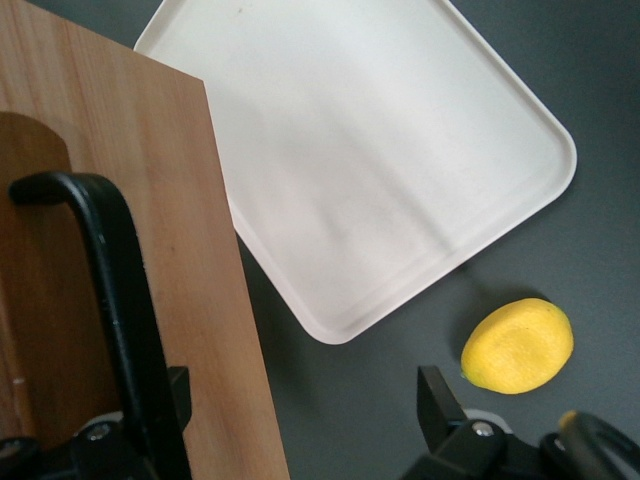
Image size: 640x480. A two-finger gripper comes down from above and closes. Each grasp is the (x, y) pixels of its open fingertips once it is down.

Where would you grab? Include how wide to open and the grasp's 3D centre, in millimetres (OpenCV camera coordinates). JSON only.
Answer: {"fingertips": [[452, 339], [578, 332]], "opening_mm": 90, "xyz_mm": [145, 75, 298]}

